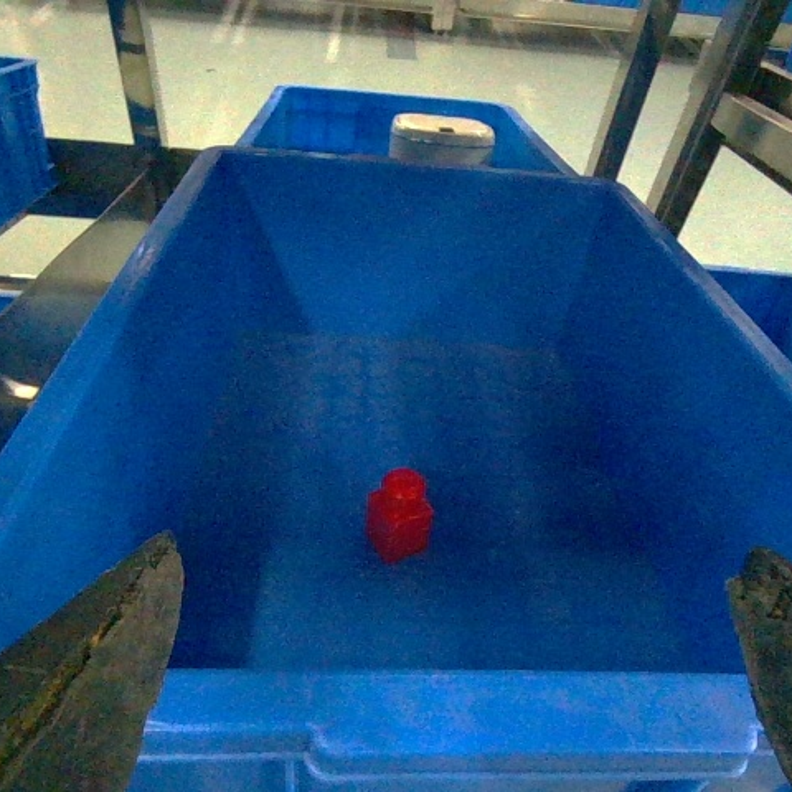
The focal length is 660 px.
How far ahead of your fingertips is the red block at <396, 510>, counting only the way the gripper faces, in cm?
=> 24.3 cm.
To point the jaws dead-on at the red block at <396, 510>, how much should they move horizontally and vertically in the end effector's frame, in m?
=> Left: 0.014 m, down: 0.186 m.
